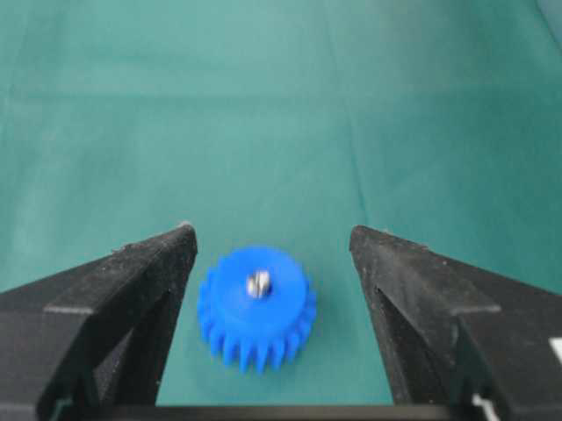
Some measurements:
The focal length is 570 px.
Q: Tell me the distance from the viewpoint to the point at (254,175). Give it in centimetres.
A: That's 38.2 cm.
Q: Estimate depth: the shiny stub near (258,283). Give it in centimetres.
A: The camera is 28.9 cm from the shiny stub near (258,283).
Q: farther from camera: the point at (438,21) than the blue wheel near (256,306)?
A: yep
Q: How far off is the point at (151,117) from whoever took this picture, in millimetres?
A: Its depth is about 399 mm.
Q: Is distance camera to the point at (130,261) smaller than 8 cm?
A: nope
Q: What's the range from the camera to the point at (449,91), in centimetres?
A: Approximately 44.1 cm.
